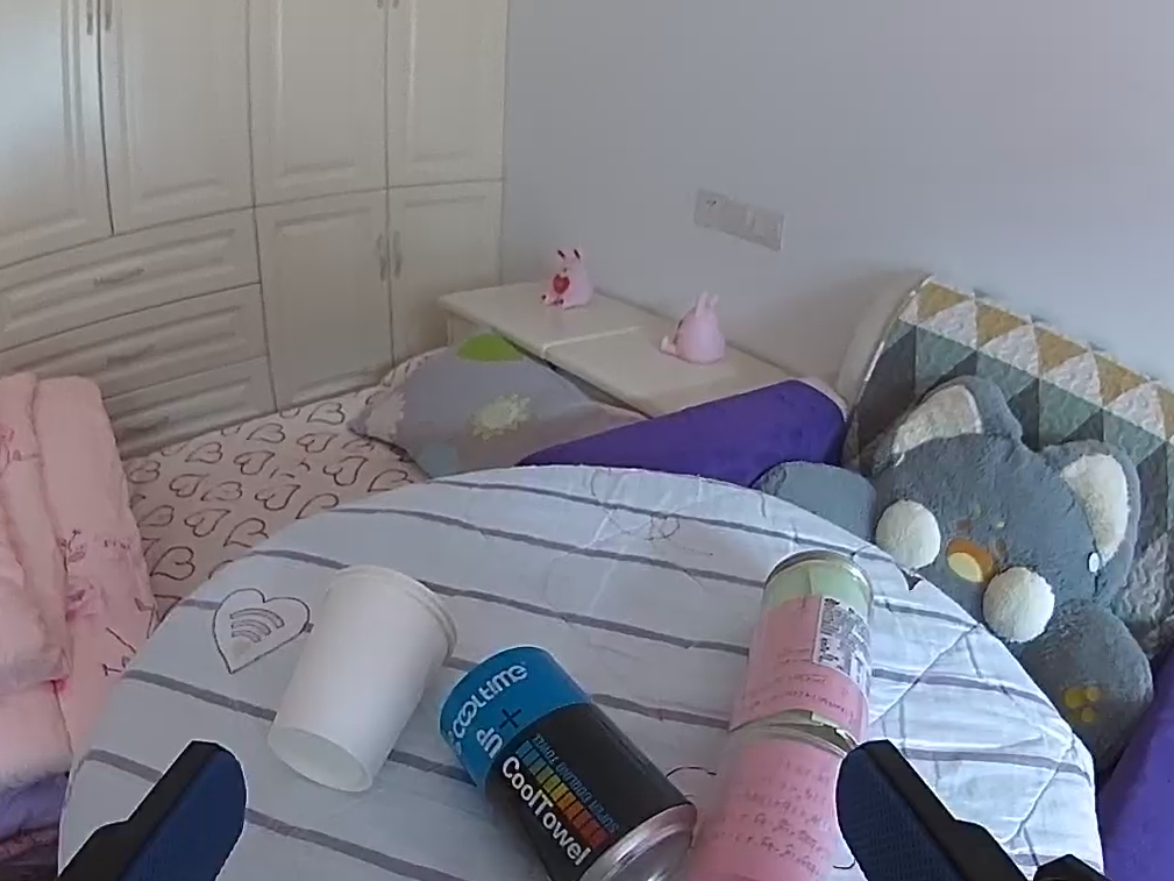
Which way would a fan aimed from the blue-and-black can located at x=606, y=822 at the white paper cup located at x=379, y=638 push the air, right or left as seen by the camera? Left.
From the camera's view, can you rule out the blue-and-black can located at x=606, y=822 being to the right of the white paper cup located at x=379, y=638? No.
